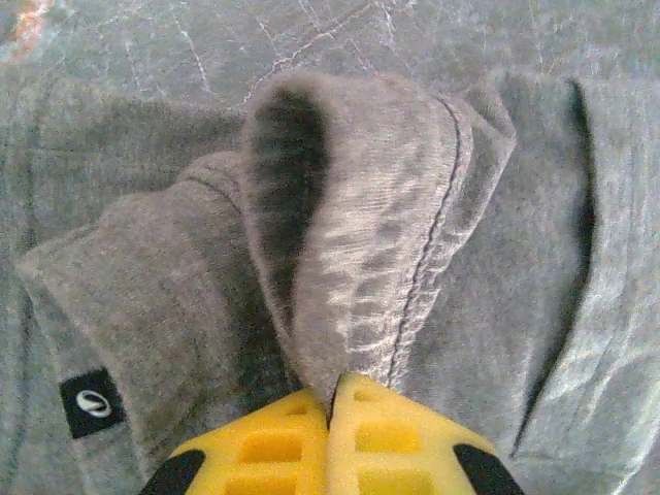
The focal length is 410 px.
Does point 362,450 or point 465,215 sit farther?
point 465,215

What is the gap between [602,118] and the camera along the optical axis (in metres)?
0.116

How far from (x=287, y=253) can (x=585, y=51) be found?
0.202 m

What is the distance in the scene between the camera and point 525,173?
0.119 m

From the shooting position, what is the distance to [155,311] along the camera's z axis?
0.093 metres

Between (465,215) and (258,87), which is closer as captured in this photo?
(465,215)

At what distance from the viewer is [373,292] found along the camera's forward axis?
96 mm

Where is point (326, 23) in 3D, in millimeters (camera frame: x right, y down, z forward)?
(1, -88, 158)

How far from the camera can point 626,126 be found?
0.116 m

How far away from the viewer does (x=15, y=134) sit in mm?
130

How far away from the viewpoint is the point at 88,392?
0.329 feet

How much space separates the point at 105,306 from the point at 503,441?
0.121 meters

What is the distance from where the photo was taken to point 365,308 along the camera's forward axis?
9.5cm

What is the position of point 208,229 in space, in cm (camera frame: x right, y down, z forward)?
(-2.9, -0.5, 10.2)

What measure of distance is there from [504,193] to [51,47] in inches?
5.93

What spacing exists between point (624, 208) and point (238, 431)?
0.119m

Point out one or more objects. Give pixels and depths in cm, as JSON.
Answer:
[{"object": "garment", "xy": [351, 259], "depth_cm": 8.8}, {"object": "small black label", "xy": [91, 405], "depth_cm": 10.1}]

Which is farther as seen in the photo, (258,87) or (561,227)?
(258,87)
